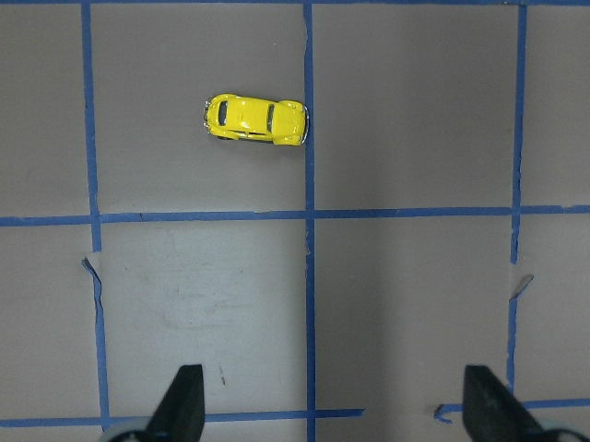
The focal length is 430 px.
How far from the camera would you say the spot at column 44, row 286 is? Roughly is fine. 19 inches
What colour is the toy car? Yellow
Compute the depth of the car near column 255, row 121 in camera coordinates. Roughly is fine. 18 inches
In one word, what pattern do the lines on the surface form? Grid
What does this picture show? A yellow toy car sits on a grey surface marked with a grid of blue lines, with dark gripper fingers visible at the bottom edge.
